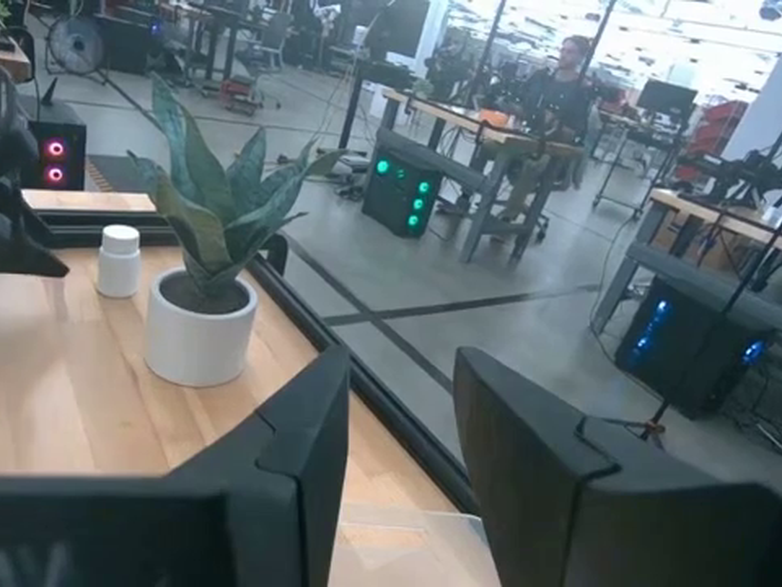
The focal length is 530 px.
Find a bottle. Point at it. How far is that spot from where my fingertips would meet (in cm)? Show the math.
Where the fingertips would meet: at (400, 382), depth ≈ 10.9 cm
Bottle: at (119, 243), depth ≈ 54.0 cm
Ahead = object depth - fingertip depth = 54.0 - 10.9 = 43.1 cm
Right of the fingertips ≈ -24.6 cm
Down from the fingertips ≈ -6.9 cm
Straight-line distance = √(ahead² + right² + down²) = √(43.1² + (-24.6)² + (-6.9)²) = 50.1 cm
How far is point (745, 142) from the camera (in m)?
3.442
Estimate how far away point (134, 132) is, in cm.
376.9
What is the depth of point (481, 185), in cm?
361.4
